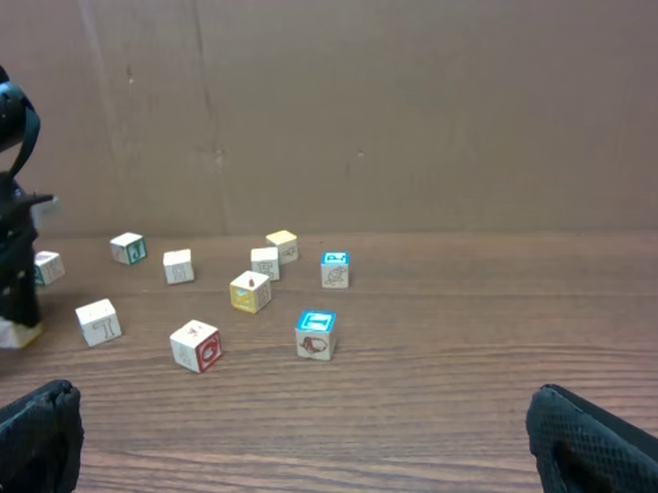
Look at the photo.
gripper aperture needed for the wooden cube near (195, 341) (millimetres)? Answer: 45
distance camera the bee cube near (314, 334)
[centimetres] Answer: 38
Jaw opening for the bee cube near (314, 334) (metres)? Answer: 0.03
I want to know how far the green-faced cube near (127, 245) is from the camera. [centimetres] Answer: 57
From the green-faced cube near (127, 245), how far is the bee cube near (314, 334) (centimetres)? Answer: 31
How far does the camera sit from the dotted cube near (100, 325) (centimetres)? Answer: 42
